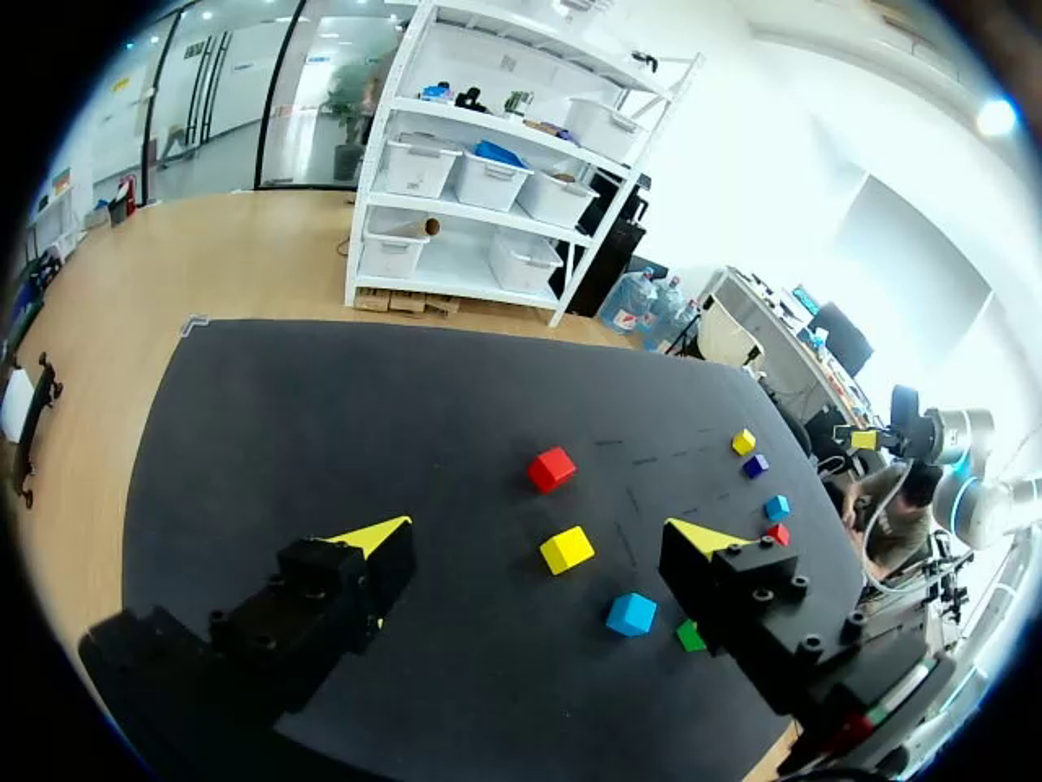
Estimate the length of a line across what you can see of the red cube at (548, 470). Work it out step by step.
Real size ≈ 4.1 cm
Opposite edges: (532, 481), (568, 458)
Size in pixels = sqrt((568 - 532)^2 + (481 - 458)^2) = 43 px
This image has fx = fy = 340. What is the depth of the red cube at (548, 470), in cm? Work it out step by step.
Depth = focal length * real size / size in pixels = 340 * 4.1 / 43 = 32.4 cm
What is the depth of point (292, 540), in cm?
20.2
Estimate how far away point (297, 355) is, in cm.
30.9
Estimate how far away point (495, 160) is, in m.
1.217
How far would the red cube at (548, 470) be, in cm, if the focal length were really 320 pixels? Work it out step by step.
Depth = focal length * real size / size in pixels = 320 * 4.1 / 43 = 30.5 cm
